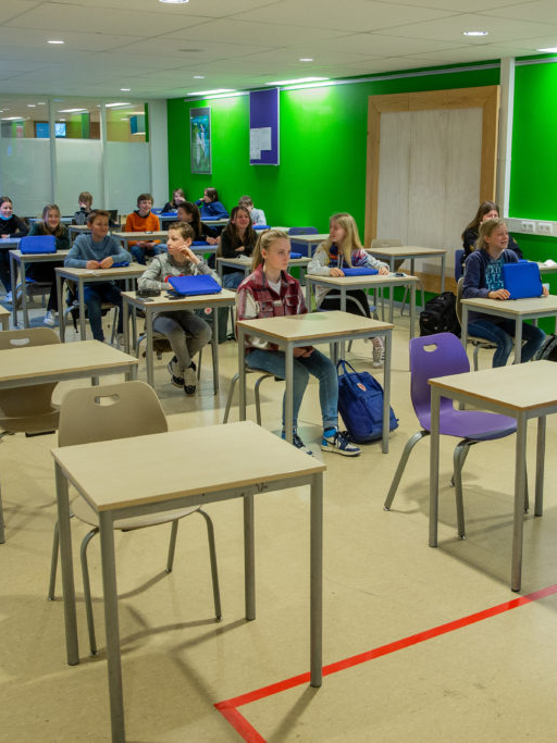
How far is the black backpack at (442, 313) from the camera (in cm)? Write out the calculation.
Edge pixels: (443, 292), (443, 332)
True size ≈ 30.4 cm
Size in the image = 332 - 292 = 40 px
Focal length ≈ 870 px
Distance = focal length · true size / size in the image = 870 · 30.4 / 40 = 661.2 cm
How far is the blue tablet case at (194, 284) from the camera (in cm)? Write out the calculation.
Edge pixels: (170, 287), (219, 284)
True size ≈ 33.4 cm
Size in the image = √((219 - 170)² + (287 - 284)²) = 49 px
Distance = focal length · true size / size in the image = 870 · 33.4 / 49 = 593.0 cm
